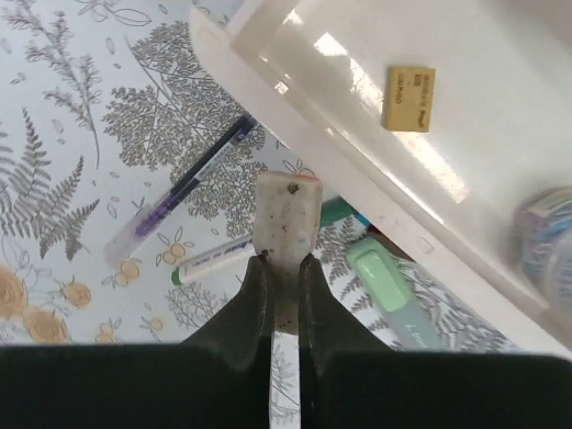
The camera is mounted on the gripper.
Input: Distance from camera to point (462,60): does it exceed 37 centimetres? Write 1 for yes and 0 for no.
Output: 0
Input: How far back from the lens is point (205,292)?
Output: Roughly 28.6 centimetres.
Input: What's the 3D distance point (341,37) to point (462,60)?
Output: Around 6.5 centimetres, point to point.
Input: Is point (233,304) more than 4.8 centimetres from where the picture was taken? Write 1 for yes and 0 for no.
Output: 1
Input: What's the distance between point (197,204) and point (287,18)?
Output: Around 12.0 centimetres.
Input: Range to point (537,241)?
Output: It's 22.0 centimetres away.
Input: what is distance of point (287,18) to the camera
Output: It's about 23.2 centimetres away.
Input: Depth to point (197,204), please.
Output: Roughly 26.8 centimetres.
